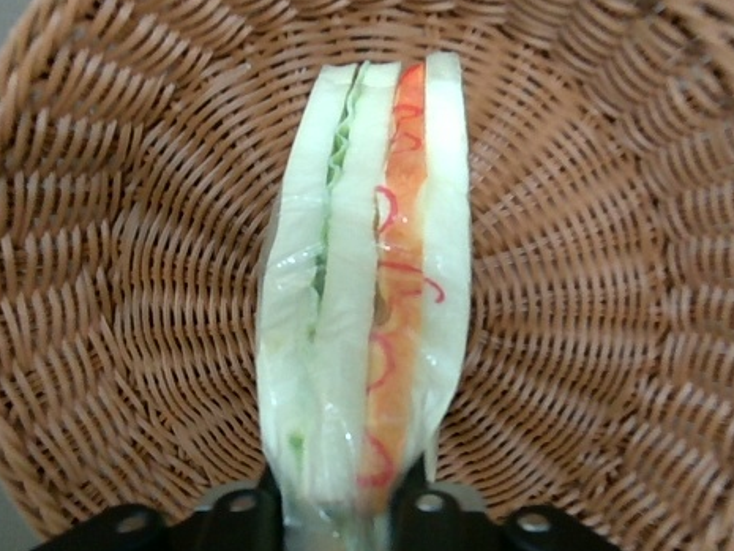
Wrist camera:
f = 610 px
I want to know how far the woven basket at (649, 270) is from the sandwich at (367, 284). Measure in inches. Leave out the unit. 5.4
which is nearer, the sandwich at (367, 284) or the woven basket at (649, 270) sandwich
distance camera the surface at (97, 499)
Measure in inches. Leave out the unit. 9.4
